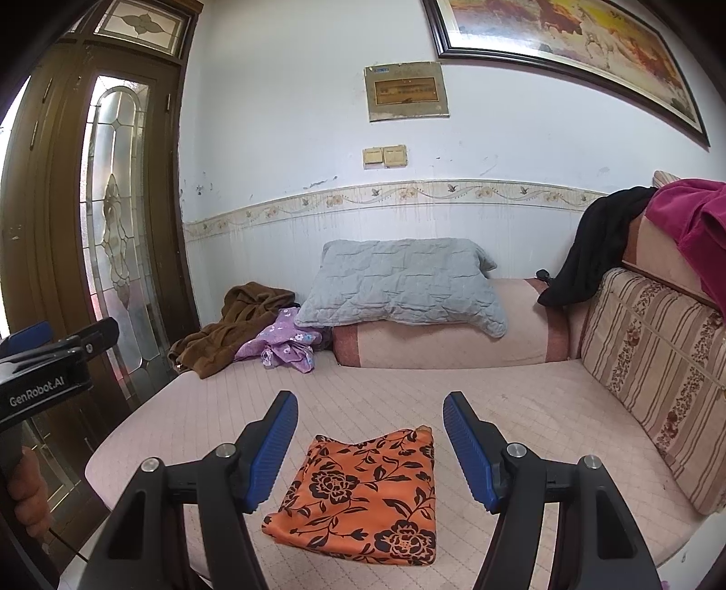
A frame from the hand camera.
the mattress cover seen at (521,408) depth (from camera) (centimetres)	58.1
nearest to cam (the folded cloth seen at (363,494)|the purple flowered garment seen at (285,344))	folded cloth
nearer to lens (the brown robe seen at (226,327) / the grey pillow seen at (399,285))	grey pillow
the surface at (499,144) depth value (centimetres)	85.4
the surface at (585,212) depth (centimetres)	82.6
